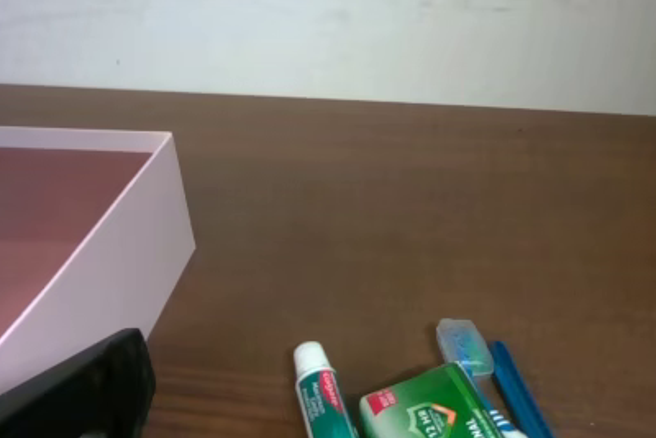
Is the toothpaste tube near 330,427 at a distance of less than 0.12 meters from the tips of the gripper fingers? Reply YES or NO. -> NO
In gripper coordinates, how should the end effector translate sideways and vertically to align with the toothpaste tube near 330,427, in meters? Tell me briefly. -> Shift 0.04 meters to the left and 0.14 meters down.
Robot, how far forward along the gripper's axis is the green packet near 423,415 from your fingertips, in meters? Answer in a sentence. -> Along where the gripper points, the separation between its tips and the green packet near 423,415 is 0.10 meters.
